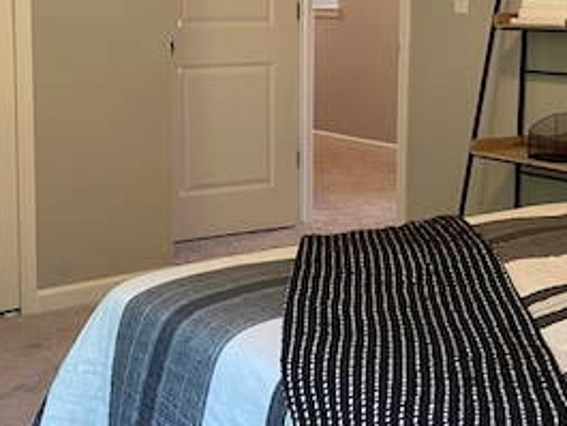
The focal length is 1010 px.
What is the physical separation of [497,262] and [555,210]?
591 mm

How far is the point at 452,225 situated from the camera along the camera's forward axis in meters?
1.97

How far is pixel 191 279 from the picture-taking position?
166 cm

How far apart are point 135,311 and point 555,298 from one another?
2.13 feet

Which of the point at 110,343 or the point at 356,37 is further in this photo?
the point at 356,37

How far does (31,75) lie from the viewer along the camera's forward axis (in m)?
3.53

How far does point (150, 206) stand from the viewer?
155 inches

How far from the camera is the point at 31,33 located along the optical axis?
3.50m

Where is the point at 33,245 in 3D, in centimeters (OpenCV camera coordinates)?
(-90, 11, 367)

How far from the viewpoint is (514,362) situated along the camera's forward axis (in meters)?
1.26

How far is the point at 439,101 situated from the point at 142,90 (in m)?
1.20

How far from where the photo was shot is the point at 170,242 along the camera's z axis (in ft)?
13.2

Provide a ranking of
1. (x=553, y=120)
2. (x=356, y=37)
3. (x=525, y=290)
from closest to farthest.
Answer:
(x=525, y=290) → (x=553, y=120) → (x=356, y=37)

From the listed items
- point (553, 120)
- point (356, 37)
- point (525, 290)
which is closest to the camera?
point (525, 290)

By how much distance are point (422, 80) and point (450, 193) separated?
1.58 ft

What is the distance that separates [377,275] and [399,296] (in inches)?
4.4

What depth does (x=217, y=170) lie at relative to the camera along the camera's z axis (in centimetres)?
474

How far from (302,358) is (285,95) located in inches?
143

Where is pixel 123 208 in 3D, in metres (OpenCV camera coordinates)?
(-0.61, -0.02, 3.87)

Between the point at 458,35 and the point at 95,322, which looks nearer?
the point at 95,322

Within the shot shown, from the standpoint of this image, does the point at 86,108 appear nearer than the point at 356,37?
Yes

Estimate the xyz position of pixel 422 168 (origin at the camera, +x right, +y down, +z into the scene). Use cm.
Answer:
(58, -19, 420)

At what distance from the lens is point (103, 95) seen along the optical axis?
3.73m
